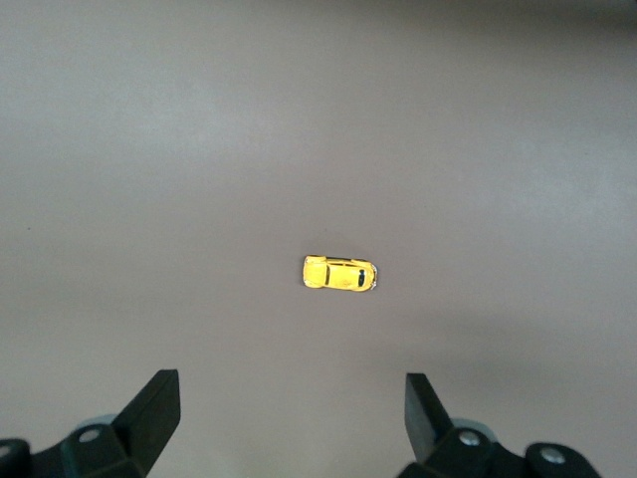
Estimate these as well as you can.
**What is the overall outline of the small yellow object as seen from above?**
It is a rounded, elongated oblong.

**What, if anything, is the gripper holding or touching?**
The gripper isn't holding anything, as its two black jaws are apart with nothing between them.

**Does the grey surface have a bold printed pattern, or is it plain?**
The grey surface is plain, with only soft patches of light and shade.

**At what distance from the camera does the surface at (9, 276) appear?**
It's about 0.622 metres away.

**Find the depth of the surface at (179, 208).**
Close to 0.598 metres.

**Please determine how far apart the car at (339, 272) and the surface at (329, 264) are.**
Estimated: 0.019 metres.

